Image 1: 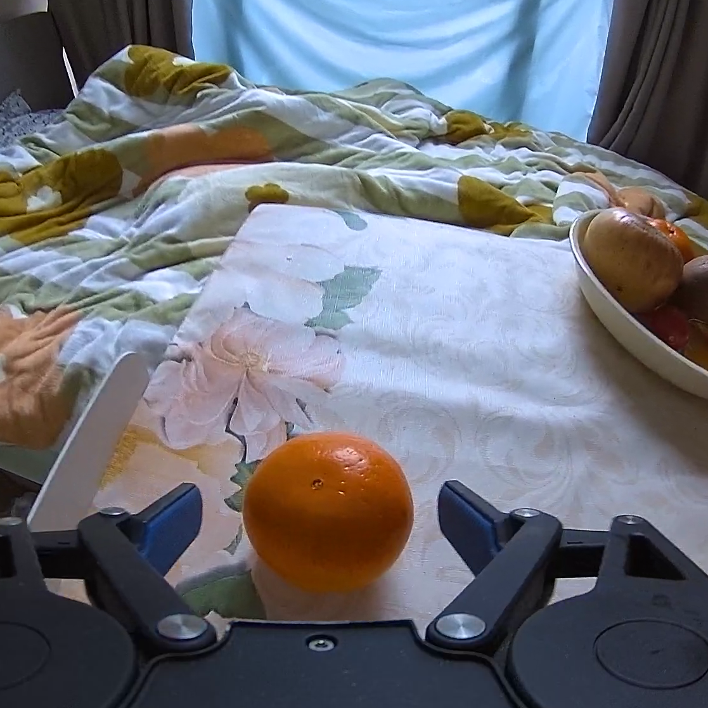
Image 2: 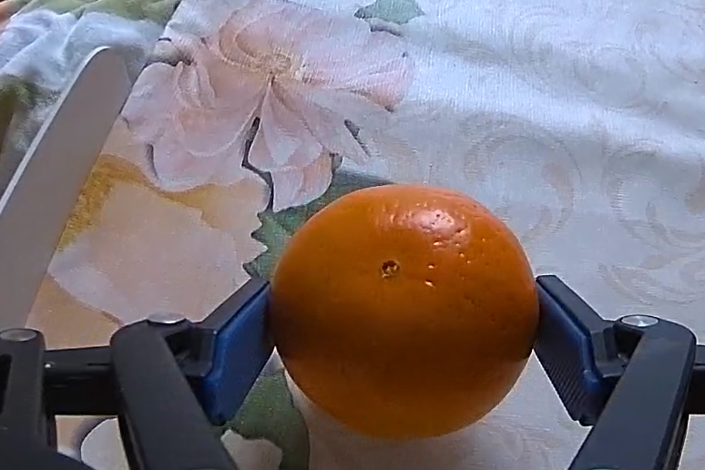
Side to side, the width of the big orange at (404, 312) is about 2.1 inches.
